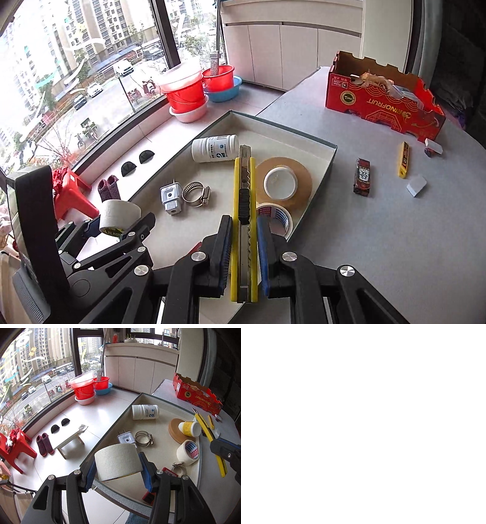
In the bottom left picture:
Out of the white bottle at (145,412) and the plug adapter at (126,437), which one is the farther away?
white bottle
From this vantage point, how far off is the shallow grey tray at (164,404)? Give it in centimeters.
26.7
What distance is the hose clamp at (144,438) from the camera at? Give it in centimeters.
20.2
